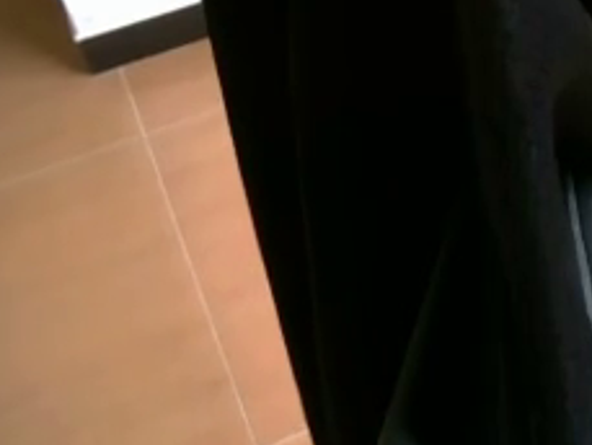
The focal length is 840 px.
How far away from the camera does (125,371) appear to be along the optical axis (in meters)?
1.397

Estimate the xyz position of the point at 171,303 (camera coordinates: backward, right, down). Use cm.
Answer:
(-146.7, -19.5, 13.6)

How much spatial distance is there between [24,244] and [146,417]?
0.464m

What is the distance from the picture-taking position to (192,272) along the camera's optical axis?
1.499 m

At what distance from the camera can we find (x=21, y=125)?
1.859 metres

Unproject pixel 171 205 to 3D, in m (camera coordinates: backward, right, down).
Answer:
(-1.615, -0.215, -0.030)

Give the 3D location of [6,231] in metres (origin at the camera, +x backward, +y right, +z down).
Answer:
(-1.664, -0.510, 0.017)

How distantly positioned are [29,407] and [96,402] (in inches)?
4.15

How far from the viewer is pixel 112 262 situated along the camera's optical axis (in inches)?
61.20

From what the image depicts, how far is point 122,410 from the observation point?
1.352m

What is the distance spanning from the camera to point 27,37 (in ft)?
6.779

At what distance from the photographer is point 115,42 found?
6.290ft

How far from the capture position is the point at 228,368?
1.354 m

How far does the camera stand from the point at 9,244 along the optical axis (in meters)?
1.637
